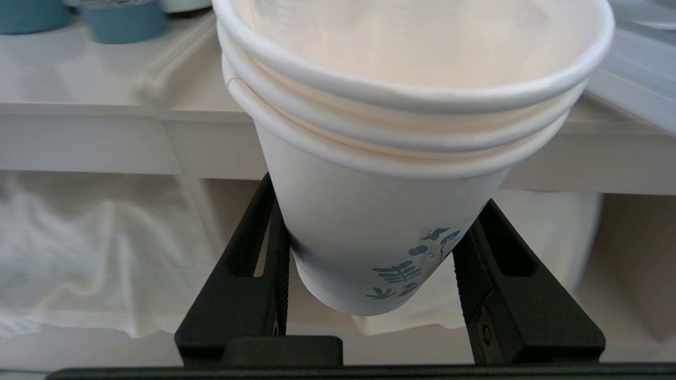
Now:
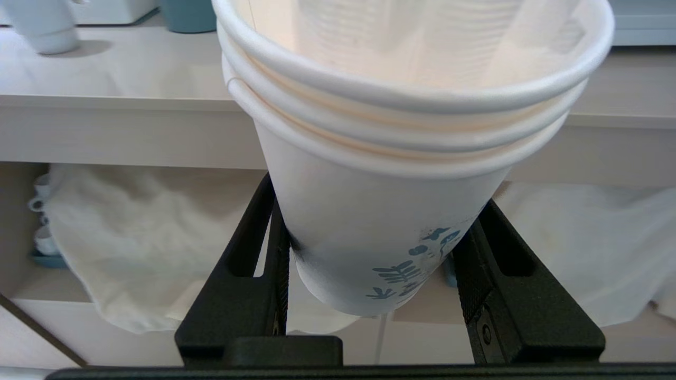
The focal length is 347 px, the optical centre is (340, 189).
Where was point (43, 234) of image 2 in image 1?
out of view
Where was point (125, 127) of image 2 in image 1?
out of view
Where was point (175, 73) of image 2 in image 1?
out of view
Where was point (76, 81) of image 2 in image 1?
out of view
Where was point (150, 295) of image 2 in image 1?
[17, 296]
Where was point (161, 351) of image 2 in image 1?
[50, 352]
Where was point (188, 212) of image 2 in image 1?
[43, 213]
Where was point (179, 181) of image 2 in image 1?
[39, 182]
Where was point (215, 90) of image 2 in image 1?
out of view
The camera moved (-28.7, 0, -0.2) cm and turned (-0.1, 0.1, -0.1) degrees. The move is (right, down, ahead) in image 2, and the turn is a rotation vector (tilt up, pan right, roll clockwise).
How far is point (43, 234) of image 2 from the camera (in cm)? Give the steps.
In image 1: out of view, so can't triangulate
Depth by eye ≈ 77.4 cm
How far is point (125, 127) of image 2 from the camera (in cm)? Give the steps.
In image 1: out of view, so can't triangulate
Depth by eye ≈ 41.6 cm
